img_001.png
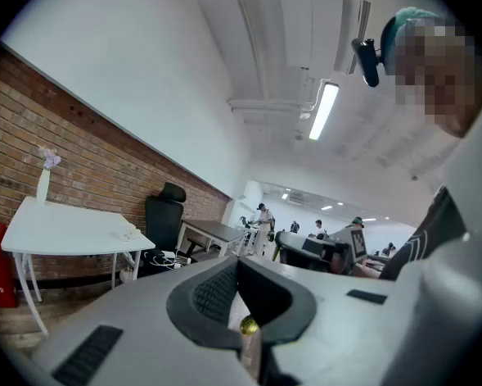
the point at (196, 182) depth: 1.91 m
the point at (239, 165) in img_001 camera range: 3.13 m
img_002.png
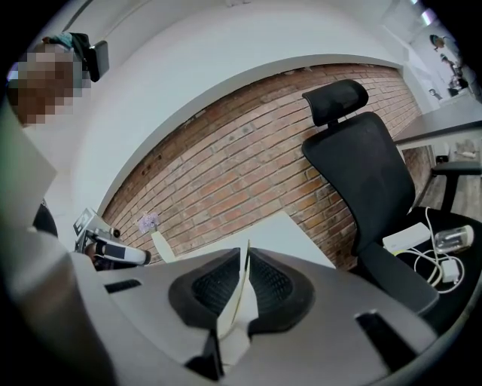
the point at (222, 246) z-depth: 0.52 m
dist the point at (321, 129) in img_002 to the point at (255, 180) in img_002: 0.47 m
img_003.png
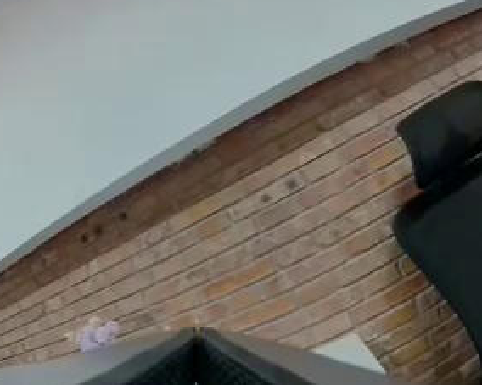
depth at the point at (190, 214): 0.80 m
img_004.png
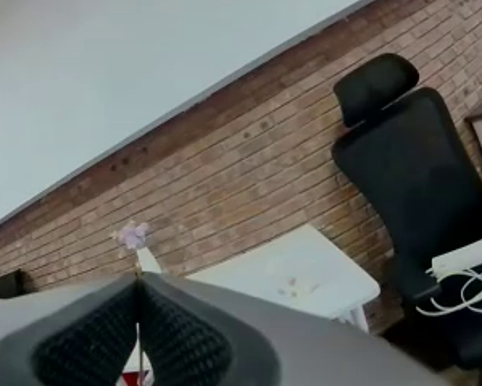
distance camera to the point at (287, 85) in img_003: 0.71 m
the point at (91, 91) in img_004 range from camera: 0.95 m
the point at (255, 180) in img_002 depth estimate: 0.57 m
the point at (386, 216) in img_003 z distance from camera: 0.71 m
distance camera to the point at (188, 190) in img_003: 0.81 m
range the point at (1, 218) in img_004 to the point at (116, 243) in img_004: 0.81 m
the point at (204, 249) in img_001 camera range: 2.68 m
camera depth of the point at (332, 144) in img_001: 2.71 m
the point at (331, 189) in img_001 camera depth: 2.88 m
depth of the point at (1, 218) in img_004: 1.01 m
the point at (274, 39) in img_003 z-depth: 0.71 m
